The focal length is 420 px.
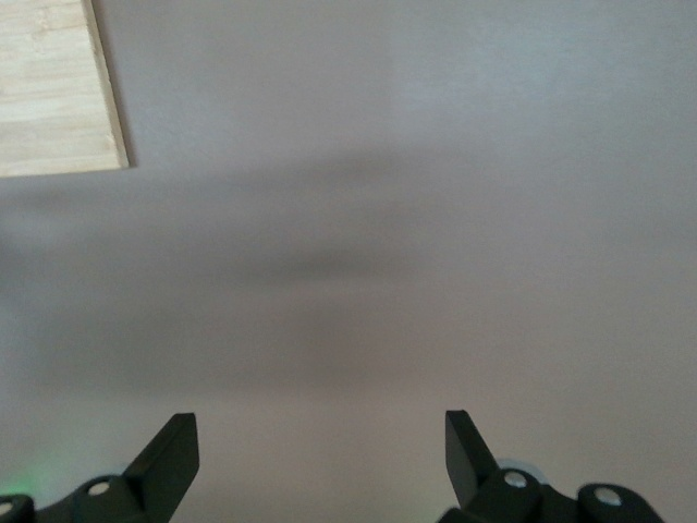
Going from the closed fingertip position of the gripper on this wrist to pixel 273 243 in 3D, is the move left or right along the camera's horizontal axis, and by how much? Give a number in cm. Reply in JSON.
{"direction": "left", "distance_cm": 8.2}

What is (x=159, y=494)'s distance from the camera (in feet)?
0.394

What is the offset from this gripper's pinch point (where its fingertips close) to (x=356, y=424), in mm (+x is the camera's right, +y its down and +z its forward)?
(18, 158, 405)

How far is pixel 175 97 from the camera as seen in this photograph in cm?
47.2

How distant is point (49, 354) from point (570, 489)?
29.92 inches

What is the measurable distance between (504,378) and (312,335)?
243 mm

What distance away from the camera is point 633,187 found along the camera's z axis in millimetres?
417

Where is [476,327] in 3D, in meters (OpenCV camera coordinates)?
(0.147, 0.075, 0.494)

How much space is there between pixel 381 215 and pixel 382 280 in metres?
0.078

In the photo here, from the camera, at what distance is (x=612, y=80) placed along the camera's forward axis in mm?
391

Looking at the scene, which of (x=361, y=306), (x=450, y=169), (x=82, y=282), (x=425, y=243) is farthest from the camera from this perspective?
(x=82, y=282)

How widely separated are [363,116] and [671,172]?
30.9 centimetres

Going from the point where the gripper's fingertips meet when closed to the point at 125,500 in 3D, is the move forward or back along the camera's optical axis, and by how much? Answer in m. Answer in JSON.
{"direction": "back", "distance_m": 0.065}

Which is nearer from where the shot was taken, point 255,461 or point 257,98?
point 257,98

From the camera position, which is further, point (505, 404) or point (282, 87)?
point (505, 404)

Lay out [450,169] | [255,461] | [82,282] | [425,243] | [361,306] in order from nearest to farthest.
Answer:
[450,169], [425,243], [361,306], [82,282], [255,461]

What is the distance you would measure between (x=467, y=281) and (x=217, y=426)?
0.418m

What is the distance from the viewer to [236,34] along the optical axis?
0.439m

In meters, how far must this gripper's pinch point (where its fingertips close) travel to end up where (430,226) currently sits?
0.334

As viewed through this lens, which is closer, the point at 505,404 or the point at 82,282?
the point at 505,404

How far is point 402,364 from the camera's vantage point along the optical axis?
1.731 feet

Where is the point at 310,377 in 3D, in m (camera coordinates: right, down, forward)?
(-0.053, 0.152, 0.559)

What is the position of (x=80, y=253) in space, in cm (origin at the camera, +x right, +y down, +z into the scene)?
(-36.4, -1.3, 56.1)

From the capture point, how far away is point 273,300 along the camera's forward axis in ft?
1.744

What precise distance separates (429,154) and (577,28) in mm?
172

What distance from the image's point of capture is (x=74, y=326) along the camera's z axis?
602 millimetres

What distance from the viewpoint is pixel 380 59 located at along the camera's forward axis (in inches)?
16.62
